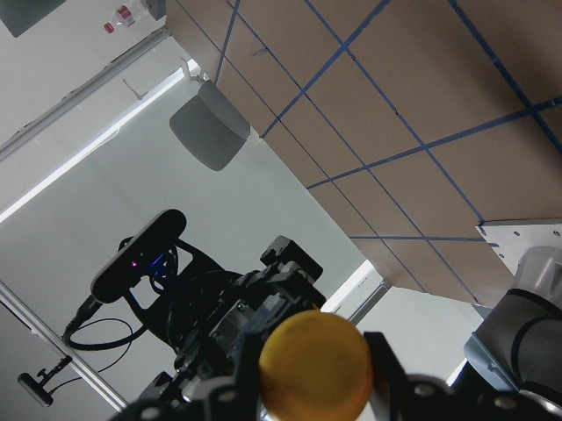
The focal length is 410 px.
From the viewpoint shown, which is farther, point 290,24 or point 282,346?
point 290,24

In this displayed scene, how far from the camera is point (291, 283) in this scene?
0.244 m

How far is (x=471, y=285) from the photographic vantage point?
1035 mm

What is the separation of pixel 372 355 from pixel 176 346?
0.688 ft

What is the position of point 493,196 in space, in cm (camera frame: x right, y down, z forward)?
(38.2, -2.7, 73.4)

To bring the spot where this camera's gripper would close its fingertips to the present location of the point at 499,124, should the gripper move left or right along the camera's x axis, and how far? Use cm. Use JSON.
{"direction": "right", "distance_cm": 31.1}

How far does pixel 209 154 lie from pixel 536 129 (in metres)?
1.881

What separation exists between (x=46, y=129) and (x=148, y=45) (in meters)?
0.422

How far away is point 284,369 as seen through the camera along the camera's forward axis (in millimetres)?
134

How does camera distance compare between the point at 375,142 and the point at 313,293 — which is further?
the point at 375,142

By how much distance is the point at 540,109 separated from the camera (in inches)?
21.01

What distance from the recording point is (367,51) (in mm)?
702

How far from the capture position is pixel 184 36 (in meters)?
1.234

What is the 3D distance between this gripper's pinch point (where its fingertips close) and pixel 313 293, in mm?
85

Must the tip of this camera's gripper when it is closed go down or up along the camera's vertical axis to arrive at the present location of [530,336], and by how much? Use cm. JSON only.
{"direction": "down", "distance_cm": 12.4}

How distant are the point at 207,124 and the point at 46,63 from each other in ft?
3.733

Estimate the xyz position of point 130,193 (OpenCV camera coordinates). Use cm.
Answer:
(-91.2, -11.2, 245.2)

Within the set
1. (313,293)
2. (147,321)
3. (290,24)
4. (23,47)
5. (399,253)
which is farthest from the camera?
(23,47)

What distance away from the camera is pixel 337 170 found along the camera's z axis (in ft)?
3.741

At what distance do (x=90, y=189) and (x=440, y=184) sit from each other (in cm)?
215.1

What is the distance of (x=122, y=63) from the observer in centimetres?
130.3

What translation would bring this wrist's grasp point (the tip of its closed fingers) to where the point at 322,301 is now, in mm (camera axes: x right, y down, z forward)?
(12, -3, 87)

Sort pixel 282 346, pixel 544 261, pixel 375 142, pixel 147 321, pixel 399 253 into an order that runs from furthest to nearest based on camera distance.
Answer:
1. pixel 399 253
2. pixel 375 142
3. pixel 544 261
4. pixel 147 321
5. pixel 282 346

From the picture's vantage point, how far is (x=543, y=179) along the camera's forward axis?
24.21 inches

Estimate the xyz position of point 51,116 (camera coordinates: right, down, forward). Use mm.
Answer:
(-726, -302, 1279)

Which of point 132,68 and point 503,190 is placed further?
point 132,68

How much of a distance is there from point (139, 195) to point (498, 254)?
210.5cm
